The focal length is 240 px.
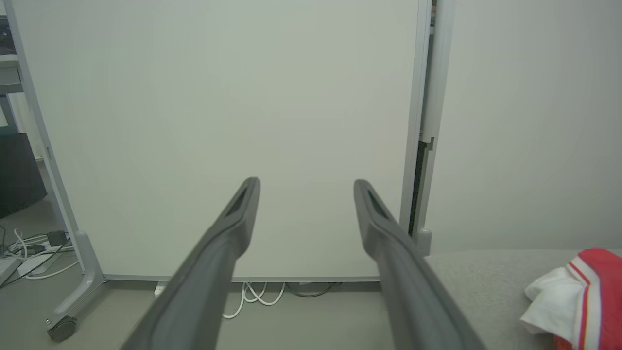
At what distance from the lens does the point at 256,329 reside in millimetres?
660

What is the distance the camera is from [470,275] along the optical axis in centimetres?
34.8

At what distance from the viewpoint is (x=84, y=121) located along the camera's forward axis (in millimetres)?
603

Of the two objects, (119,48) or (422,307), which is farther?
(119,48)

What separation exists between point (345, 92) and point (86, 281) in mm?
972

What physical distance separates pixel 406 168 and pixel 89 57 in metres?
0.84

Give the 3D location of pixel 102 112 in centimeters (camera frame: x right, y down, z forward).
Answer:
(-53.1, -15.9, 59.4)

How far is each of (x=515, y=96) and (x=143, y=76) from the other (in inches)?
35.49

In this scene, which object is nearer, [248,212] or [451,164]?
[248,212]

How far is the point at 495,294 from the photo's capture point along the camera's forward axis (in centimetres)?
30.5

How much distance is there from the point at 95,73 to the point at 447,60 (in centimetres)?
85.0

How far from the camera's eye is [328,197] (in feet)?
2.13

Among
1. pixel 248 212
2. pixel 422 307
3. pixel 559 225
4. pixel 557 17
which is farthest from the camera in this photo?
pixel 559 225

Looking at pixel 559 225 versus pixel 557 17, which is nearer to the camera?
pixel 557 17

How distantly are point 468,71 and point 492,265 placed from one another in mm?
429

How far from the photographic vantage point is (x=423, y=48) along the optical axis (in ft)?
1.73

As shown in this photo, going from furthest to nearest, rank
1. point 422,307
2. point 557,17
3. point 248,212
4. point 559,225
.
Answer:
point 559,225 → point 557,17 → point 248,212 → point 422,307

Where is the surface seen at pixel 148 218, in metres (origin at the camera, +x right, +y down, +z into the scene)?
(-0.470, 0.133, 0.687)

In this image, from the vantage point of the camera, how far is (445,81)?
0.55 m

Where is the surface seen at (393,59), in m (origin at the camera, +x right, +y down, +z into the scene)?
(0.196, -0.262, 0.537)

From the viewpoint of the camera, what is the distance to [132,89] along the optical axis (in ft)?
1.89

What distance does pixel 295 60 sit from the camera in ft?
1.79

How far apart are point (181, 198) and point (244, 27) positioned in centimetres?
47.0
